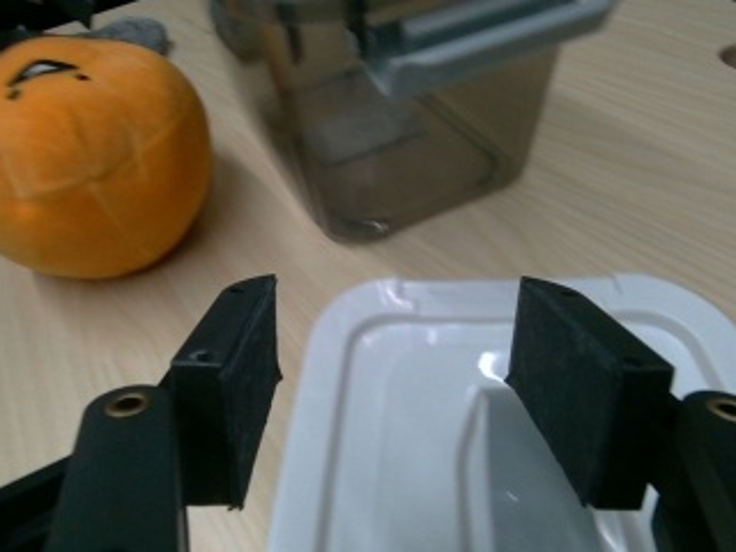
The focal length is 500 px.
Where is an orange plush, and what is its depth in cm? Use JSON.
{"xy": [74, 155], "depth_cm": 19.8}
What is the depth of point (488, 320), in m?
0.22
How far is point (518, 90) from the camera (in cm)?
23.0
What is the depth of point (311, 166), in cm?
22.6
